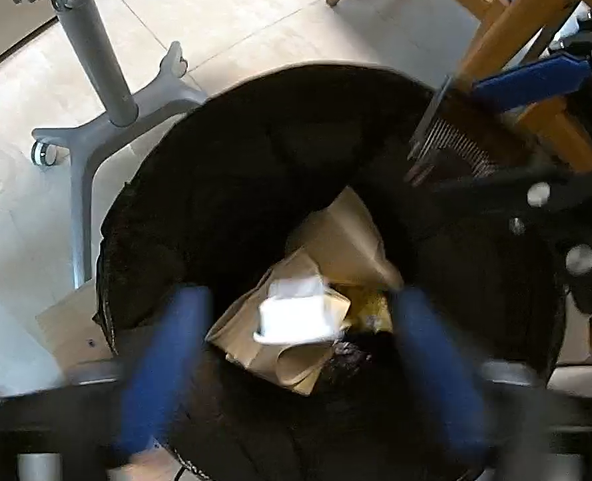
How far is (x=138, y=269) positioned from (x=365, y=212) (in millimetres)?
176

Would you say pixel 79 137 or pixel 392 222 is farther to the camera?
pixel 79 137

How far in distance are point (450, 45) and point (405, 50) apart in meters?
0.164

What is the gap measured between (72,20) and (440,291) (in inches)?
20.82

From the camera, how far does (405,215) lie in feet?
0.926

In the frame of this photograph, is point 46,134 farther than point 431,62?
No

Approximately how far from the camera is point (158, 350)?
0.089 meters

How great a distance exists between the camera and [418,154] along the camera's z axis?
127mm

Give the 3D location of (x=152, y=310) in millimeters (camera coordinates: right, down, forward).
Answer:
(-69, 35, 188)

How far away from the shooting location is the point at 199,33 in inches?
39.28

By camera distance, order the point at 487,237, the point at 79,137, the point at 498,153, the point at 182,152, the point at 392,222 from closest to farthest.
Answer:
the point at 498,153 < the point at 182,152 < the point at 487,237 < the point at 392,222 < the point at 79,137

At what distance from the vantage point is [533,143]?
0.144 meters

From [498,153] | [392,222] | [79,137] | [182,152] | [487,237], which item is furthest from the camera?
[79,137]

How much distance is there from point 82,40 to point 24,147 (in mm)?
556

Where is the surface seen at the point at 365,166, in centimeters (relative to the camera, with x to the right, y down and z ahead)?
(4.6, -4.8, 26.4)

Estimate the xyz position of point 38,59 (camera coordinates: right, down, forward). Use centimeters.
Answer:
(-75.1, -50.1, 92.8)

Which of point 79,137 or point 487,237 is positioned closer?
point 487,237

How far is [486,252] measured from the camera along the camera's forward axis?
0.232 metres

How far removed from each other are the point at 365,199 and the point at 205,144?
13.5cm

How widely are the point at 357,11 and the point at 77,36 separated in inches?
35.18

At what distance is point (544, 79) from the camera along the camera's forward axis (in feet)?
0.429

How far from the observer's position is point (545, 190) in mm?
95

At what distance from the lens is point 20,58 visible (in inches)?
36.34
